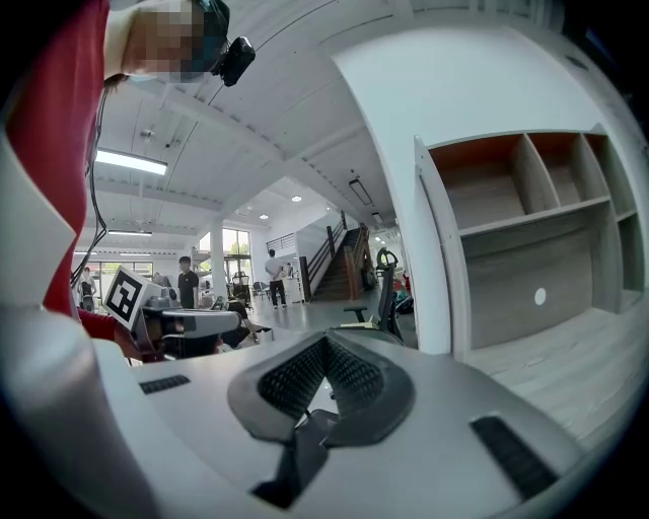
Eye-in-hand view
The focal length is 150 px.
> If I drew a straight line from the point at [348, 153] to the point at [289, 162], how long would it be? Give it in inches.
38 in
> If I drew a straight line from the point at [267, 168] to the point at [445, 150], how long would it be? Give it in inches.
104 in
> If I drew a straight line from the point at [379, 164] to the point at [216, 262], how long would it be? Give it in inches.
152 in
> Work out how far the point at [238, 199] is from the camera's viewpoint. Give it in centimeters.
264 cm
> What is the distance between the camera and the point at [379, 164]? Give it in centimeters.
249 cm
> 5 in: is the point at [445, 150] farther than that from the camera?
yes
